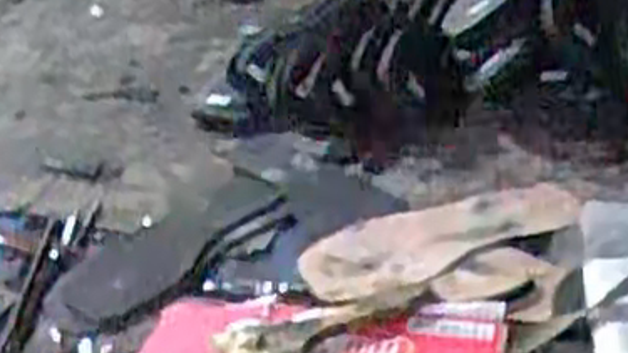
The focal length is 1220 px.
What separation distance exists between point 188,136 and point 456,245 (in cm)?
29.7

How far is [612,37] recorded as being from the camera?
1.203 m

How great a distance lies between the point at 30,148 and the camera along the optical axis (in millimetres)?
1114

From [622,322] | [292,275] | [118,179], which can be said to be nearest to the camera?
[622,322]

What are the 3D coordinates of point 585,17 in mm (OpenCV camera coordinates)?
(254, -149, 1158)

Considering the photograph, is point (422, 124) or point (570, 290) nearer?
point (570, 290)

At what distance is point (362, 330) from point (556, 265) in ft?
0.931

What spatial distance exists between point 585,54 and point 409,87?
0.180m

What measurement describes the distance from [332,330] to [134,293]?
0.257 m

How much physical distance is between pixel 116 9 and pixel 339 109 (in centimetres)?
34.2

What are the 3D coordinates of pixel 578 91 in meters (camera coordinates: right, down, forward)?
(0.250, -0.081, 1.166)

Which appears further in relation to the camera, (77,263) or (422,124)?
(422,124)

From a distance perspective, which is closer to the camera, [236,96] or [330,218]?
[330,218]

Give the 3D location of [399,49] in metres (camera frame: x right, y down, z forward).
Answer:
(0.075, -0.112, 1.078)

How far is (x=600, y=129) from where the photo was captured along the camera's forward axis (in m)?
1.183

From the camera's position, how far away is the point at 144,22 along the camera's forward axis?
51.86 inches

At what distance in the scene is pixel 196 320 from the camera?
779 millimetres

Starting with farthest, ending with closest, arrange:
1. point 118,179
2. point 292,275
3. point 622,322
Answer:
point 118,179 → point 292,275 → point 622,322

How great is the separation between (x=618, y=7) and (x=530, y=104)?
15.1cm

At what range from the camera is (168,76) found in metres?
1.209

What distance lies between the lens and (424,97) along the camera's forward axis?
1.112 metres

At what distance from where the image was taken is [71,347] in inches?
35.67

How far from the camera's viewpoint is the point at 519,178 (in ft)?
3.801
